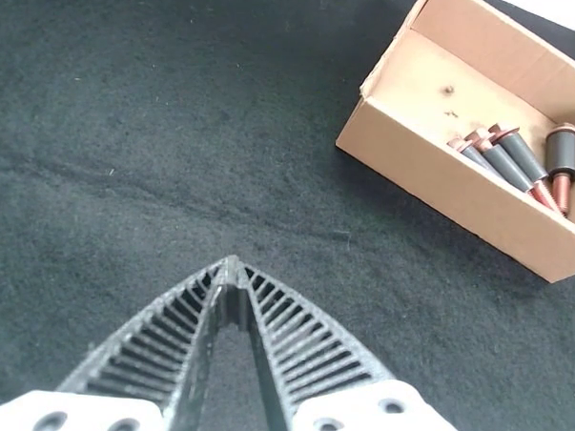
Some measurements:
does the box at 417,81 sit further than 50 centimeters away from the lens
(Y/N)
N

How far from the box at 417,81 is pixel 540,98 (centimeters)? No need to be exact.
around 10 centimeters

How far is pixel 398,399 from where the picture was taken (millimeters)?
around 79 millimeters

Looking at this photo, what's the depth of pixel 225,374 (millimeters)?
around 166 millimeters

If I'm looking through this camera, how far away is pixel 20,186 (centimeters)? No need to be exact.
around 18 centimeters

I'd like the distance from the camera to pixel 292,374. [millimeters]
around 88 millimeters

